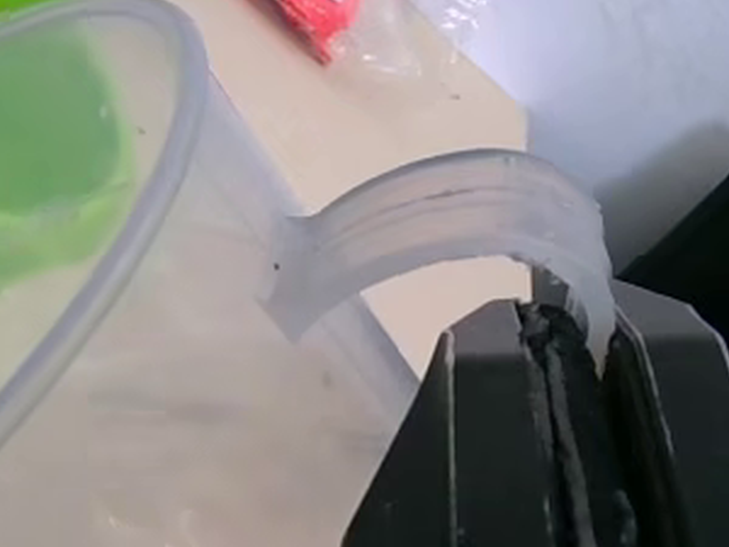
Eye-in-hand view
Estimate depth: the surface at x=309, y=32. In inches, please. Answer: Approx. 21.4 inches.
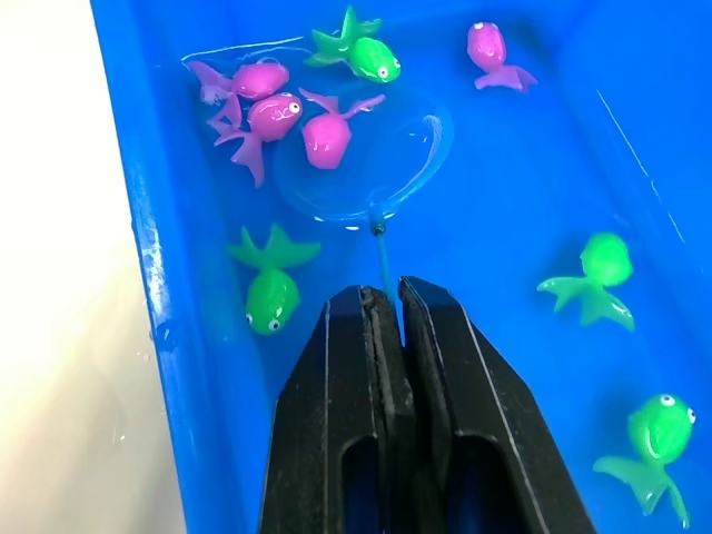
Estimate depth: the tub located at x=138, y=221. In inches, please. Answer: Approx. 3.8 inches.
